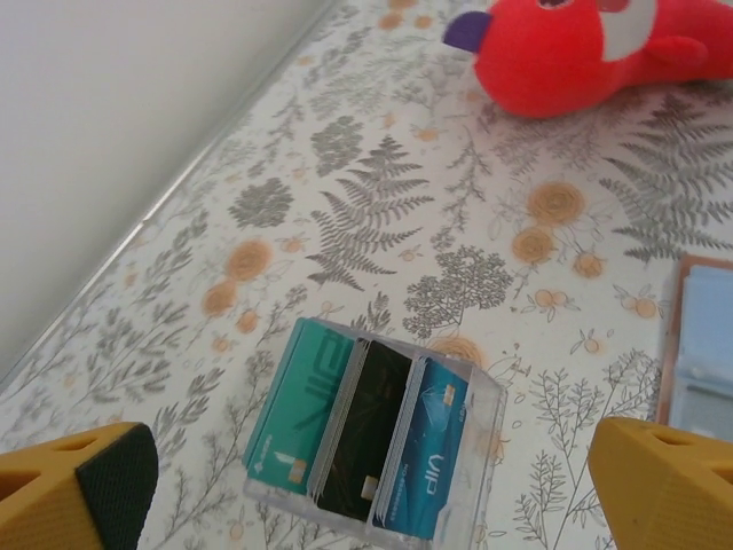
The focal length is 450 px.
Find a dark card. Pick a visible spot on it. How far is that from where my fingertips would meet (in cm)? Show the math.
Where the fingertips would meet: at (370, 443), depth ≈ 9.3 cm
Dark card: at (362, 447), depth ≈ 23.9 cm
Ahead = object depth - fingertip depth = 23.9 - 9.3 = 14.6 cm
Right of the fingertips ≈ -0.1 cm
Down from the fingertips ≈ 5.7 cm
Straight-line distance = sqrt(ahead^2 + right^2 + down^2) = sqrt(14.6^2 + (-0.1)^2 + 5.7^2) = 15.7 cm
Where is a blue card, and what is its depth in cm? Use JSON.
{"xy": [418, 499], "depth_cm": 23.6}
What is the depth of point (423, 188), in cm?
37.7
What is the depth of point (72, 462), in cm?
7.3
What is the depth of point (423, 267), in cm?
34.2
